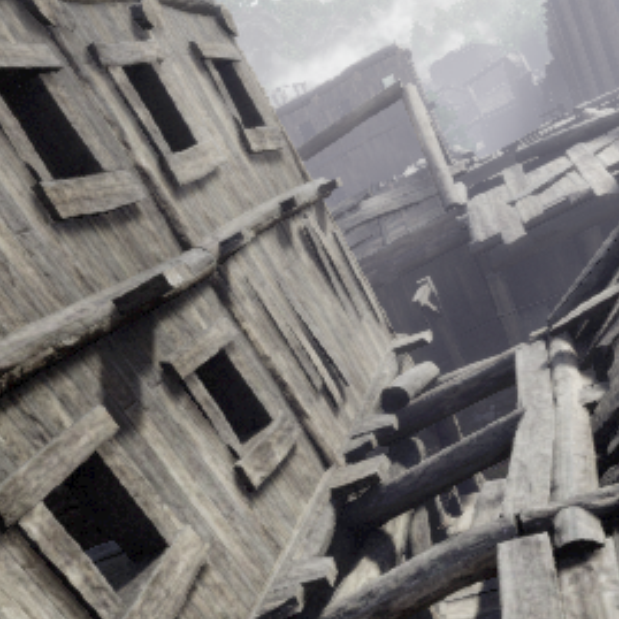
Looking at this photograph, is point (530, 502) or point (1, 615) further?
point (530, 502)

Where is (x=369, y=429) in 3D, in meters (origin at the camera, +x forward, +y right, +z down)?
(9.09, 0.76, 1.51)

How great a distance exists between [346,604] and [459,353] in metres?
12.2

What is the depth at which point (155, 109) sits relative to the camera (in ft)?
31.0

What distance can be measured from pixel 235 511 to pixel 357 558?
1.86 m

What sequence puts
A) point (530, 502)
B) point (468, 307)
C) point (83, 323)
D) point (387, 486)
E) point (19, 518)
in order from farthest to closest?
point (468, 307)
point (387, 486)
point (83, 323)
point (530, 502)
point (19, 518)

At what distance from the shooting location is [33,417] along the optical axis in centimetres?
524

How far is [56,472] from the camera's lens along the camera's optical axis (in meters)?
5.02

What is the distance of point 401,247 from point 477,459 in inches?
478

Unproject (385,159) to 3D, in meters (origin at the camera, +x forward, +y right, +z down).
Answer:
(38.39, 3.98, -6.91)

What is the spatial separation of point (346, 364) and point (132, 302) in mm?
4430

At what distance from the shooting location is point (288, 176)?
11727mm

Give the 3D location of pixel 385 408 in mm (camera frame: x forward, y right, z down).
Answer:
(10060, 1061, 1382)

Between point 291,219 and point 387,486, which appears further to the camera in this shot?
point 291,219

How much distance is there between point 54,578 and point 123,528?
3.32 feet

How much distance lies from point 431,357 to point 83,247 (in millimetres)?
13893

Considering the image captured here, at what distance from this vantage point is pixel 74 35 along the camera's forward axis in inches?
327

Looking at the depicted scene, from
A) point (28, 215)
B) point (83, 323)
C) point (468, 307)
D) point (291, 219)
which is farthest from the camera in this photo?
point (468, 307)

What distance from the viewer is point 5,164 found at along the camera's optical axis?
644cm

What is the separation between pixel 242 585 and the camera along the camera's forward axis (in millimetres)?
6069

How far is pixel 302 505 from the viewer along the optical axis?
7.59 meters

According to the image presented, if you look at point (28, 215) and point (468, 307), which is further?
point (468, 307)

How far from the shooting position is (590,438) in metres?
6.16
